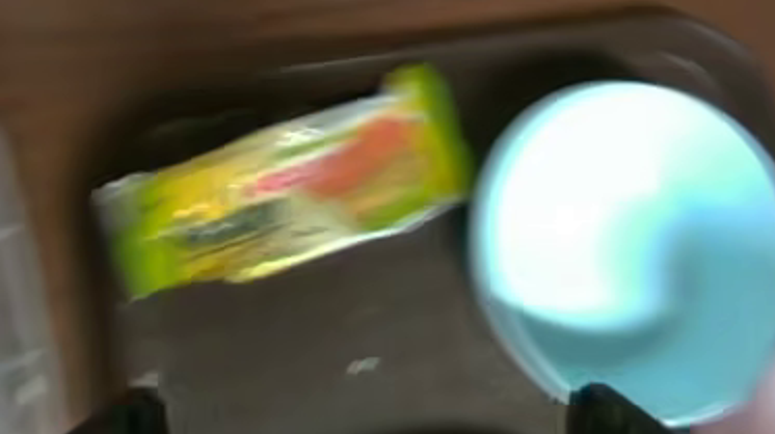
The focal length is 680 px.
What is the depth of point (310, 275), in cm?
26.5
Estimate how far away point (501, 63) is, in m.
0.30
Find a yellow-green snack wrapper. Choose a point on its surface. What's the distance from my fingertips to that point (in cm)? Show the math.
Where the fingertips would meet: pixel (355, 420), depth ≈ 9.5 cm
Yellow-green snack wrapper: pixel (287, 202), depth ≈ 25.9 cm
Ahead = object depth - fingertip depth = 25.9 - 9.5 = 16.4 cm
Right of the fingertips ≈ -2.8 cm
Down from the fingertips ≈ -2.6 cm
Total distance = √(ahead² + right² + down²) = √(16.4² + (-2.8)² + (-2.6)²) = 16.8 cm
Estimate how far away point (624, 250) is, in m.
0.28
